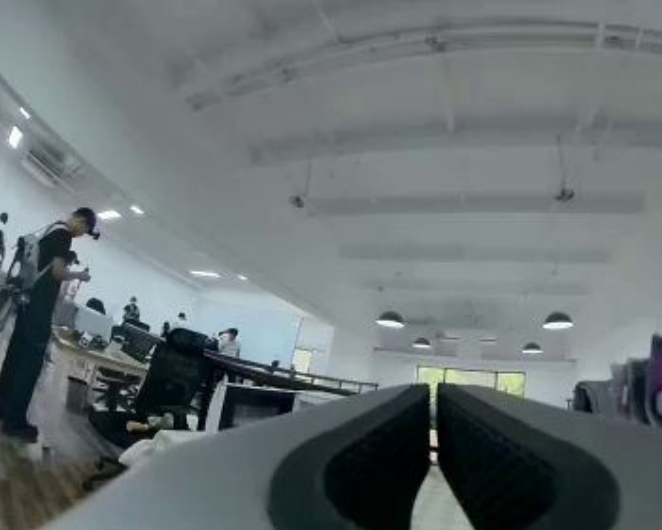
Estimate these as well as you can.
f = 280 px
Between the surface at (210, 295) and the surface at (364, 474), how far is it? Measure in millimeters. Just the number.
6487
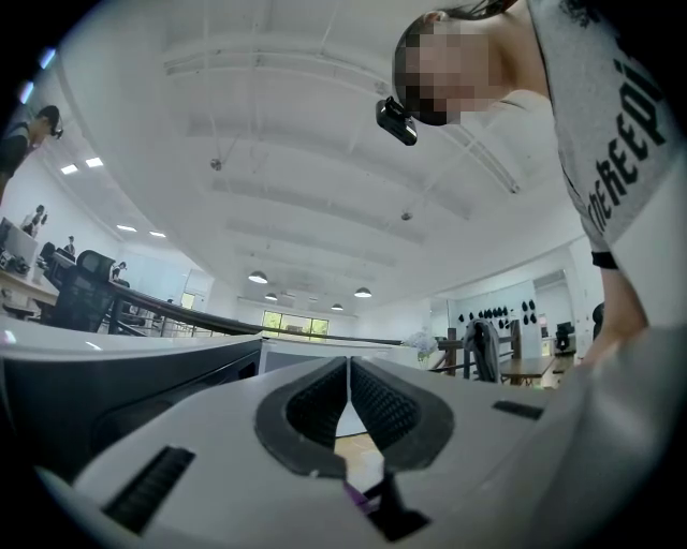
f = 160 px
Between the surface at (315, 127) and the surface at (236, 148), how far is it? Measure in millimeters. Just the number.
1300
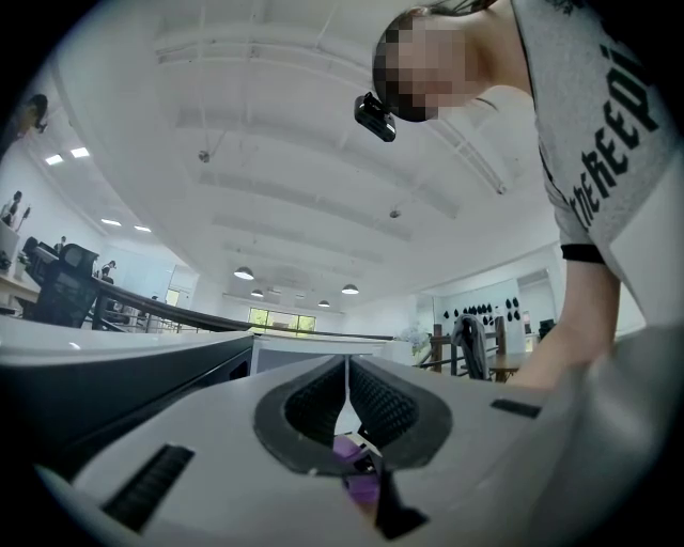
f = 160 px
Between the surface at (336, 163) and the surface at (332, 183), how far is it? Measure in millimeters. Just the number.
367
